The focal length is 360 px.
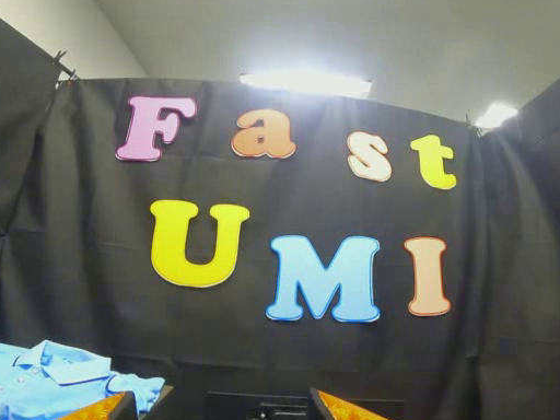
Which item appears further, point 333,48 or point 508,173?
point 333,48

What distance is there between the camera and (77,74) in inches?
54.52

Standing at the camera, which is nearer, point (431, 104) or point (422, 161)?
point (422, 161)

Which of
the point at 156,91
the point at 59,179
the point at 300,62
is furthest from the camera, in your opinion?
the point at 300,62

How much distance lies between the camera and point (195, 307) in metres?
1.041

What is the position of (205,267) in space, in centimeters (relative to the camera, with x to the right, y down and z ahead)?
(-23.5, 20.6, 109.9)

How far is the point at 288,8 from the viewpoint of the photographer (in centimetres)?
220.0

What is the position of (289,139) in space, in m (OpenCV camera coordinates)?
(0.040, -0.305, 1.326)

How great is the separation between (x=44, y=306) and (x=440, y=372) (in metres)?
1.313

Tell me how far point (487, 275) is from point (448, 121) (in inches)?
31.34

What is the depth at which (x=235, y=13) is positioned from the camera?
2274 millimetres

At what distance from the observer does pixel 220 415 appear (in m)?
0.486

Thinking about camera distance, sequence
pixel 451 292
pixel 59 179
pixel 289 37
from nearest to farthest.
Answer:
pixel 59 179
pixel 451 292
pixel 289 37

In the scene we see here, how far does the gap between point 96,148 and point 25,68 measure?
508 millimetres

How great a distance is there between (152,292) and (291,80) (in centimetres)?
240.0

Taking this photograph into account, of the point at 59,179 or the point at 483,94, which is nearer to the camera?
the point at 59,179

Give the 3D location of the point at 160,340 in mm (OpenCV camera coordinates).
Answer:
(-358, 450, 971)

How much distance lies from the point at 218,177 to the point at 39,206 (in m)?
0.615

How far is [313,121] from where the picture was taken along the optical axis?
136.3 cm

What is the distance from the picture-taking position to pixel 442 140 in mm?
1432

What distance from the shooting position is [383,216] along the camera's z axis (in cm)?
122.9

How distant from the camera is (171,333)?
0.991 metres

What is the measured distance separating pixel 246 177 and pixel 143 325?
0.666m
